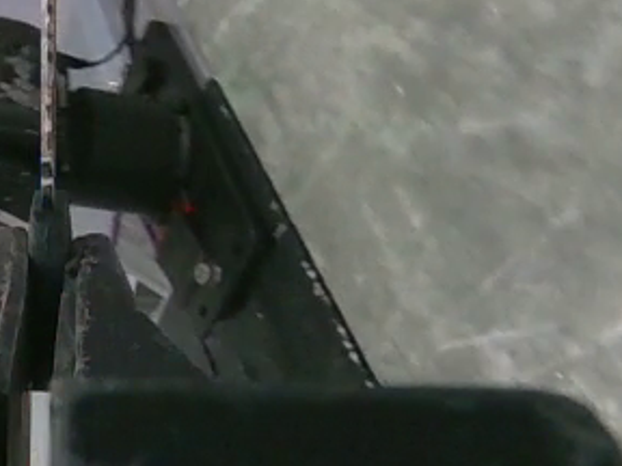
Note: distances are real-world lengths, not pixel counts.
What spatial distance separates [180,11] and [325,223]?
0.673 feet

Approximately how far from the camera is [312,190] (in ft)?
1.344

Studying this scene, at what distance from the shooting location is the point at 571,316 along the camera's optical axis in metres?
0.295

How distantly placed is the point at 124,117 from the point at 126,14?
0.086 m

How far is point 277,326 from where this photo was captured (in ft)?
1.364

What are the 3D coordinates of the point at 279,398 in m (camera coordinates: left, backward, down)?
(0.001, -0.035, 0.006)

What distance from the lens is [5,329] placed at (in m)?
0.095

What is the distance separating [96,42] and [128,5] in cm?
12.6

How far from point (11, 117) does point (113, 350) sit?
1.107 feet

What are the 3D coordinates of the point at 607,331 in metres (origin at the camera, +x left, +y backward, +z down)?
(-0.078, -0.284, 0.026)

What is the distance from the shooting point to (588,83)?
29.7 centimetres

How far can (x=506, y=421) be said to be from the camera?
36mm

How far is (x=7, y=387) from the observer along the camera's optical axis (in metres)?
0.082

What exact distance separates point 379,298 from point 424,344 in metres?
0.030

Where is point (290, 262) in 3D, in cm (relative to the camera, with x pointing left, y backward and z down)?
(1.1, -41.6, 1.2)

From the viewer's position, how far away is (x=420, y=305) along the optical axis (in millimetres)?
348

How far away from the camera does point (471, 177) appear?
0.332 meters
